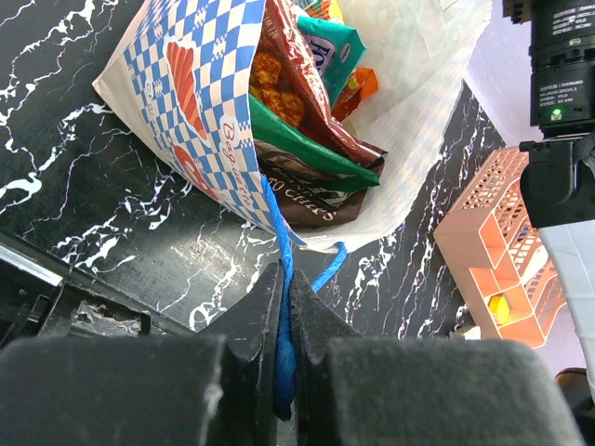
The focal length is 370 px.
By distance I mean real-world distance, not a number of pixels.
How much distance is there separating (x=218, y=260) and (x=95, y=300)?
191 millimetres

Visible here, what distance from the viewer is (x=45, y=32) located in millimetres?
342

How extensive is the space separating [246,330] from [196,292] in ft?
1.153

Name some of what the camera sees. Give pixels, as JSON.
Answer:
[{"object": "snacks", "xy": [303, 111]}]

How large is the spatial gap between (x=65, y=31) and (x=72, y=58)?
0.086ft

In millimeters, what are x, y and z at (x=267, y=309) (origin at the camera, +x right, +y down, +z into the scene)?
(-6, 22, 94)

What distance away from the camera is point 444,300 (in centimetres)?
68.8

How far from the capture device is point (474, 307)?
0.716m

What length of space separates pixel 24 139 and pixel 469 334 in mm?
730

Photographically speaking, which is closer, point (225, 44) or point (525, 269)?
point (225, 44)

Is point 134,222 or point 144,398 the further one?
point 134,222

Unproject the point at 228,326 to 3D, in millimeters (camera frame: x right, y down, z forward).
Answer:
(-14, 23, 82)

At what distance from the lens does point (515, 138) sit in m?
0.869

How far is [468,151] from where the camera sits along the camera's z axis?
767 millimetres

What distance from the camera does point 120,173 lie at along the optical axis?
0.374 meters

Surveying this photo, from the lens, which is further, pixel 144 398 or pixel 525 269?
pixel 525 269

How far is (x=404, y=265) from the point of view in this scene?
2.051ft

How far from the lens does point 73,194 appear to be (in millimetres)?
349
